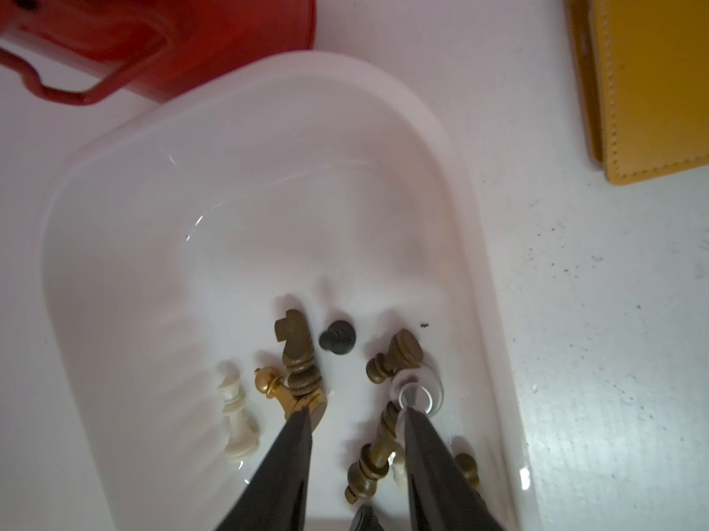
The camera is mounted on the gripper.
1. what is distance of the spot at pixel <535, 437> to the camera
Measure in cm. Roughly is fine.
14 centimeters.
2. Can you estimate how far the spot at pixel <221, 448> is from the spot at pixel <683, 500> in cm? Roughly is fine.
22 centimeters.
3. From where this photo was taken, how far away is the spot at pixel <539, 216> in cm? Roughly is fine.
13 centimeters.
